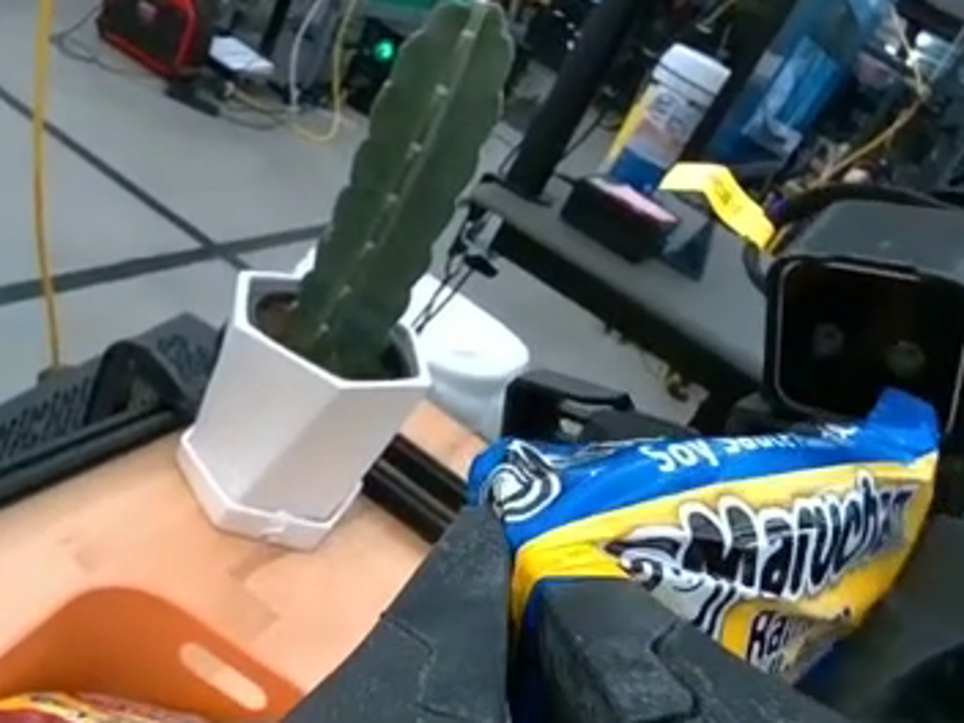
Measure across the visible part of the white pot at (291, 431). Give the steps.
Actual size: about 11.9 cm
Edge pixels: (209, 385), (385, 446)
Size in pixels = sqrt((385 - 209)^2 + (446 - 385)^2) = 186 px
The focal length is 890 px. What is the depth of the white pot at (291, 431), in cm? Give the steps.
Distance = focal length * actual size / size in pixels = 890 * 11.9 / 186 = 56.9 cm
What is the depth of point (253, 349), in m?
0.529
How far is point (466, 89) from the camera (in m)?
0.500
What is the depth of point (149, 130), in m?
3.545
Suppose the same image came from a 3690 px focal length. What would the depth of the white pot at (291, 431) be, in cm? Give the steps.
Distance = focal length * actual size / size in pixels = 3690 * 11.9 / 186 = 236.1 cm
